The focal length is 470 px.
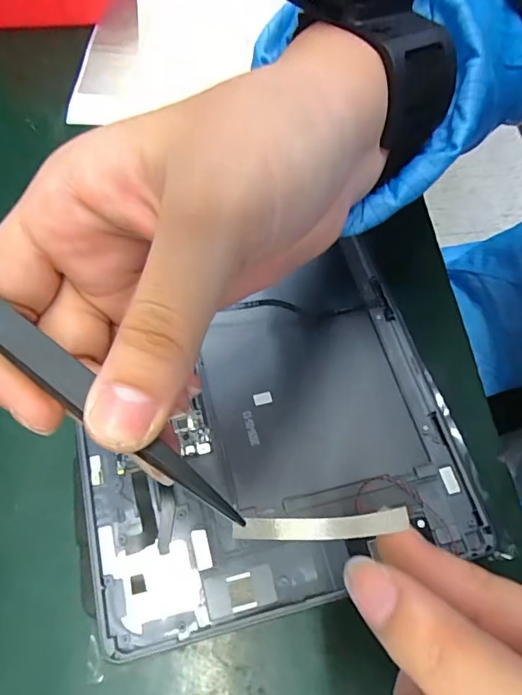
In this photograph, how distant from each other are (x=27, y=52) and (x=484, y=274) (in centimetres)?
42.0

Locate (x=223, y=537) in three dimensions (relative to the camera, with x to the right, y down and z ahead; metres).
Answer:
(-0.016, 0.082, 0.202)

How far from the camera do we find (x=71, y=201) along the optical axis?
119 mm

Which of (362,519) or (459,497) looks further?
(459,497)

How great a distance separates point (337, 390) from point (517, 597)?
123mm

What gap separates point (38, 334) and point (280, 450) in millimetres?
133

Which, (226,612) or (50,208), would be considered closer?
(50,208)

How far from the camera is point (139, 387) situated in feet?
0.354

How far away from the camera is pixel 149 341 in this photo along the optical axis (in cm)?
10.7

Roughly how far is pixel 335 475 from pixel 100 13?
1.259ft

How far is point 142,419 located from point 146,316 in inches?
0.95

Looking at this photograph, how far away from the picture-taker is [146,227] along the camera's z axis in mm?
123

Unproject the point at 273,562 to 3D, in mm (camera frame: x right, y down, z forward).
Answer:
(5, 91, 200)

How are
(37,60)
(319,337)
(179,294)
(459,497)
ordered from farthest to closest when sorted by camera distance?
(37,60) → (319,337) → (459,497) → (179,294)

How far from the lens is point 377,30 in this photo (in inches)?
6.24

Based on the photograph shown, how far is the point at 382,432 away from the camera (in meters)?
0.230

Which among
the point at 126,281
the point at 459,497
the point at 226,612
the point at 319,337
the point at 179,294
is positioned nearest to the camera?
the point at 179,294

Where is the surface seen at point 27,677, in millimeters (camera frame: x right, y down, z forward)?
(-101, 142, 198)

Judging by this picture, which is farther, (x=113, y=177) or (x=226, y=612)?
(x=226, y=612)

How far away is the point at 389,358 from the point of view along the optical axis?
245 millimetres

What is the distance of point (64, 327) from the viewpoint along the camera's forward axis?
135 millimetres

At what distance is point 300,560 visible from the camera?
20.1 cm

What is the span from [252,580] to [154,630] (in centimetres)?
4.3
